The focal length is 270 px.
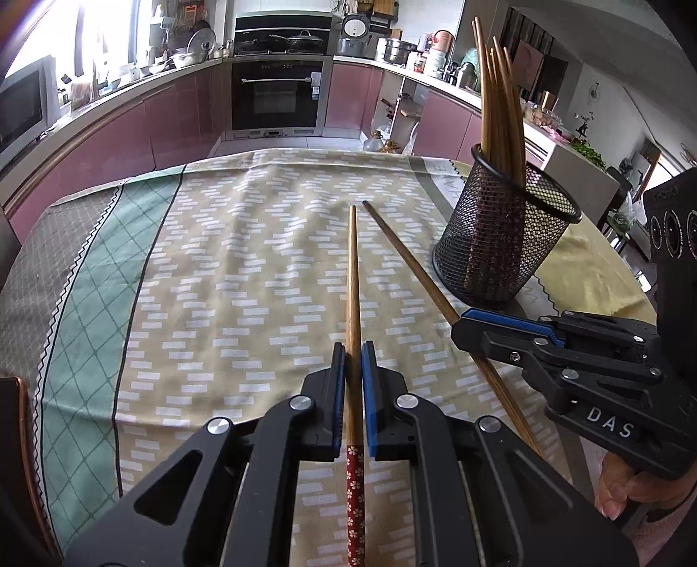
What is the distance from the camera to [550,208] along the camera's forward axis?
0.113m

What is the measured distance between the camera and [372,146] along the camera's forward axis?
161.3cm

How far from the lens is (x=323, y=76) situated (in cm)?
172.2

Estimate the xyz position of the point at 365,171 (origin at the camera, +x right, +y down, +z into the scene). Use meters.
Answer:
(0.015, -0.126, 0.288)

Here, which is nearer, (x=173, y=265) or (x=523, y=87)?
(x=173, y=265)

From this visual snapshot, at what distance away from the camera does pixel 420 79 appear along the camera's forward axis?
1.084m

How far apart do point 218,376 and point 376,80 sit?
2.344 metres

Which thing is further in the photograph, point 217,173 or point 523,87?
point 523,87

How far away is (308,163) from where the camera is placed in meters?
0.271

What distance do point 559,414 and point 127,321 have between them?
233mm

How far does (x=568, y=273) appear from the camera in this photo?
0.241 m

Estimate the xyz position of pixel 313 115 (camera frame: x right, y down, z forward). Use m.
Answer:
(-0.332, -1.460, 2.008)

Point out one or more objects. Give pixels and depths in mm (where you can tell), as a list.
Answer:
- patterned tablecloth (218, 279): 165 mm
- wooden chopstick (354, 279)

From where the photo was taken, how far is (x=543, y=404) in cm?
13.8

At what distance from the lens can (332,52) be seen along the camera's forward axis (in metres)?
1.725

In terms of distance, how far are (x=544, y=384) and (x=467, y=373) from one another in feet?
0.249

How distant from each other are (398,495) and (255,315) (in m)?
0.129

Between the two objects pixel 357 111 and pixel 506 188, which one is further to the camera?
pixel 357 111
